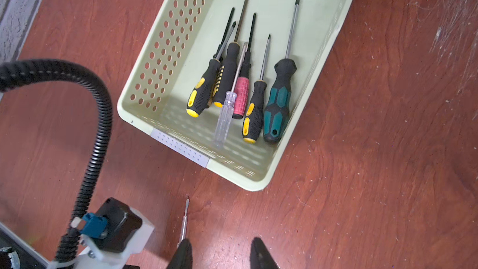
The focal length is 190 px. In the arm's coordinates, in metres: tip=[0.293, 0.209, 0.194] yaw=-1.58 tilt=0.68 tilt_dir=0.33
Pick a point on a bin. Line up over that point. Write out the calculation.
Bin: at (159, 53)
Spot straight below the gripper: (256, 200)
Gap right in the picture ~ -0.123 m
Gap up in the picture ~ 0.192 m
Picture right, in the arm's axes = (cos(yaw), sin(yaw)) = (cos(-1.58), sin(-1.58)) = (-0.009, -1.000)
Picture up, in the arm's axes = (-sin(yaw), cos(yaw)) = (1.000, -0.009)
Move = gap right * picture right + gap up * picture up = -0.123 * (-0.009, -1.000) + 0.192 * (1.000, -0.009) = (0.193, 0.121) m
Target = tip + move = (0.293, 0.209) + (0.193, 0.121) = (0.486, 0.330) m
Length of the move = sqrt(0.193**2 + 0.121**2) = 0.228 m
Already lined up (within 0.02 m)? 0.228 >= 0.02, so no
